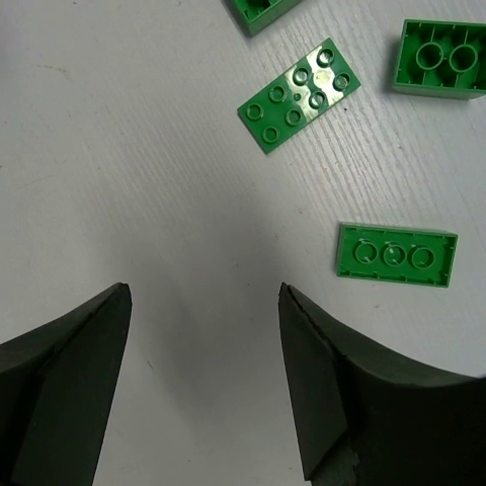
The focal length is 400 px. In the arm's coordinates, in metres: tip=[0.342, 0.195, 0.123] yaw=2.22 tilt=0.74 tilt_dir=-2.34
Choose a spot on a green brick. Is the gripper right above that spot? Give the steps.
Green brick: pixel (447, 58)
Going straight down, the gripper lands at: (234, 247)
Error right in the image ≈ 0.109 m
Error up in the image ≈ 0.106 m
Image right, in the arm's axes = (cos(yaw), sin(yaw)) = (cos(2.22), sin(2.22)) = (-0.605, 0.797)
Image up, in the arm's axes = (-sin(yaw), cos(yaw)) = (-0.797, -0.605)
Move = error right × image right + error up × image up = 0.109 × (-0.605, 0.797) + 0.106 × (-0.797, -0.605) = (-0.150, 0.023) m
New position = tip + move = (0.342, 0.195) + (-0.150, 0.023) = (0.192, 0.218) m
Length of the move = √((-0.150)² + 0.023²) = 0.152 m
Lined up (within 0.02 m)? 0.152 ≥ 0.02, so no
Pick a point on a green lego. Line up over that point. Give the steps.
Green lego: pixel (320, 80)
Going straight down, the gripper lands at: (234, 247)
Error right in the image ≈ 0.048 m
Error up in the image ≈ 0.098 m
Image right, in the arm's axes = (cos(yaw), sin(yaw)) = (cos(2.22), sin(2.22)) = (-0.605, 0.797)
Image up, in the arm's axes = (-sin(yaw), cos(yaw)) = (-0.797, -0.605)
Move = error right × image right + error up × image up = 0.048 × (-0.605, 0.797) + 0.098 × (-0.797, -0.605) = (-0.107, -0.021) m
New position = tip + move = (0.342, 0.195) + (-0.107, -0.021) = (0.235, 0.174) m
Length of the move = √((-0.107)² + (-0.021)²) = 0.109 m
Lined up already (within 0.02 m)? 0.109 ≥ 0.02, so no
